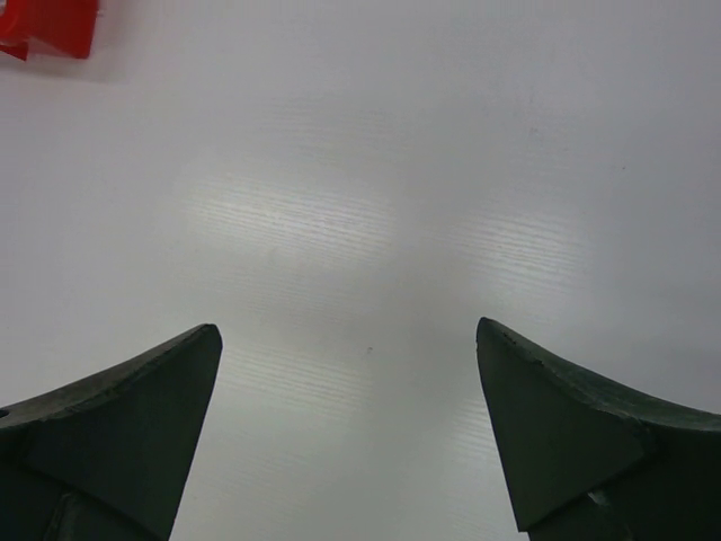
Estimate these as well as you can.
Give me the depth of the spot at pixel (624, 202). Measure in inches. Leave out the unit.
11.4
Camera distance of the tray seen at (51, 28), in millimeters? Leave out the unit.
348
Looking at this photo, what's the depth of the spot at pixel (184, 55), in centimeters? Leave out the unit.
36.9
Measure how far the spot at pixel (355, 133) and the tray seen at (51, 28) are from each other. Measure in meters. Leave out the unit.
0.257
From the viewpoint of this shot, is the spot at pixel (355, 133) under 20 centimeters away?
no
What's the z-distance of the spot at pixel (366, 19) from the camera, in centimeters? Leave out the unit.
33.0
